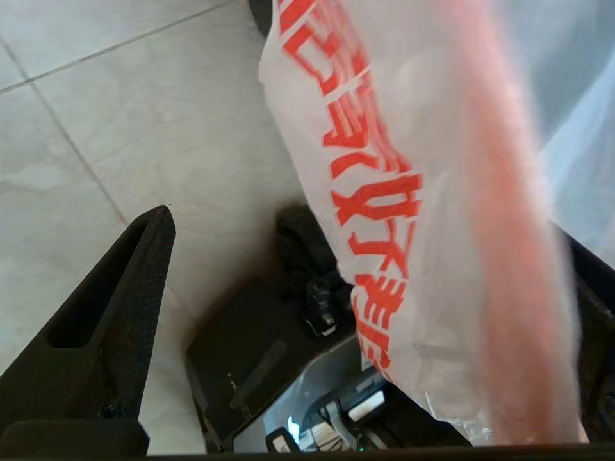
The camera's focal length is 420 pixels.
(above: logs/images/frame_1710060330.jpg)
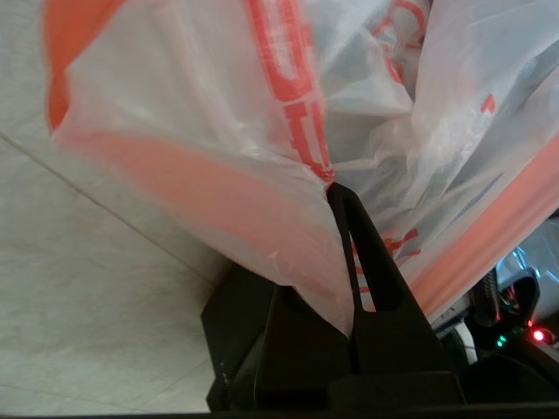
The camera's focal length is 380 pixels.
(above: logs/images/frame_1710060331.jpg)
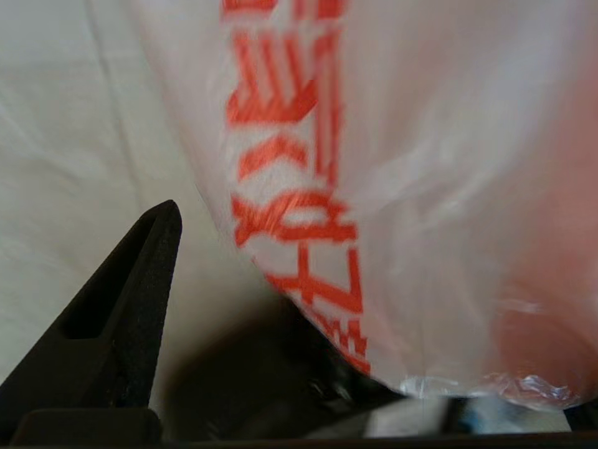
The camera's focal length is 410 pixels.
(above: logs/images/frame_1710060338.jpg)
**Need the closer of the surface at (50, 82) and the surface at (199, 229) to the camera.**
the surface at (50, 82)

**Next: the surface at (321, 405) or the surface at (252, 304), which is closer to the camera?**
the surface at (321, 405)

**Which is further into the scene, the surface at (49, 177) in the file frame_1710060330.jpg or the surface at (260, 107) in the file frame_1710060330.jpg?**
the surface at (260, 107) in the file frame_1710060330.jpg

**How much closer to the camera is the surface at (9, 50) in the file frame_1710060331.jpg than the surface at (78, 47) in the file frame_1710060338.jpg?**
5.4 cm

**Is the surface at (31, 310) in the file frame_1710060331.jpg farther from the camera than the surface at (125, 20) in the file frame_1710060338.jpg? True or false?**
true

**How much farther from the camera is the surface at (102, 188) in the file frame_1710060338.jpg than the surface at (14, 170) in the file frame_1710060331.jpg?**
6.7 cm

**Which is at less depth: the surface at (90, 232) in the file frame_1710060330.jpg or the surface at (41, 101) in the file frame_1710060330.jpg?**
the surface at (41, 101) in the file frame_1710060330.jpg

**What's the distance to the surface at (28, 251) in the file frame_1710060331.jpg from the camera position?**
40.0 cm

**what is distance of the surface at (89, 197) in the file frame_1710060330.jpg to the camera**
45.4 cm

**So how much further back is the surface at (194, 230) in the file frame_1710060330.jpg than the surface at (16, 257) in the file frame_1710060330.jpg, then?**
10.2 cm

